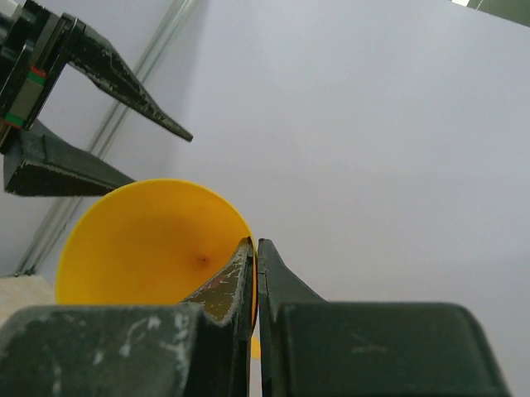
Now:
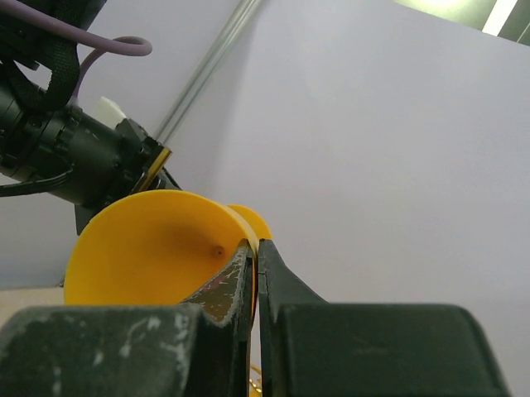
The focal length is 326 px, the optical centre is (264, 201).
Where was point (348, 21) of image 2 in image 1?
out of view
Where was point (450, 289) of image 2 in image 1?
[409, 260]
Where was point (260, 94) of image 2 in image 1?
[217, 67]
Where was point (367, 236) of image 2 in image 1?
[328, 210]
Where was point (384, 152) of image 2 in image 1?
[344, 124]
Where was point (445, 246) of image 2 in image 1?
[405, 217]
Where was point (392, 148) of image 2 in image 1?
[352, 120]
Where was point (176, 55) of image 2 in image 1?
[125, 25]
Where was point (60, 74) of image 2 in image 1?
moved
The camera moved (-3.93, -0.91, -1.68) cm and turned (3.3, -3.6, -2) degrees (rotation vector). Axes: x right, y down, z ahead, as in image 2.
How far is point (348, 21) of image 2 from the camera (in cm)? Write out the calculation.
In image 1: out of view, so can't triangulate
Depth by eye ≈ 72.5 cm
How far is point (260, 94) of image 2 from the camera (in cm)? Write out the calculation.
In image 1: (217, 67)
Lens distortion: small
With the camera's turn undone = (217, 67) rotated by (-3.3, 3.6, 2) degrees = (243, 88)
Shift in x = 243 − 260 = -17 px
Pixels from centre = 243 − 264 = -21 px
Depth = (focal length × move right − pixels from centre × move ahead) ÷ shift = (326 × (-3.93) − (-21) × (-1.68)) ÷ (-17) = (-1281.18 − 35.28) ÷ (-17) = -1316.46 ÷ (-17) = 77.4 cm
